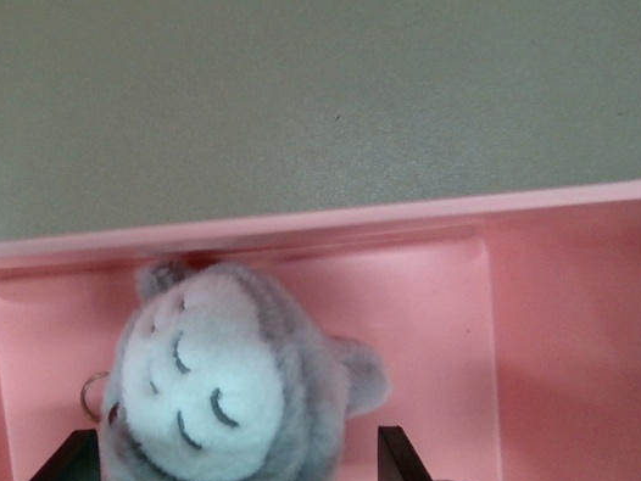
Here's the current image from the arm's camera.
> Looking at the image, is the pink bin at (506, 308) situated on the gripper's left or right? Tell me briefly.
I'm going with right.
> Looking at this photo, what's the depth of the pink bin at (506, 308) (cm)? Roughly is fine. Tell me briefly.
18 cm or so.
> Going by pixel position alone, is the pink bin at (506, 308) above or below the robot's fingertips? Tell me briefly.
In the camera image, the pink bin at (506, 308) is above the robot's fingertips.
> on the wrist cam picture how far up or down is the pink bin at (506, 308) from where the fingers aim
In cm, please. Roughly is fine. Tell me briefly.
Around 4 cm up, I think.
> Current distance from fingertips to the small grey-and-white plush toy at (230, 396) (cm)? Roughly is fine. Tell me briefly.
Looks like 4 cm.
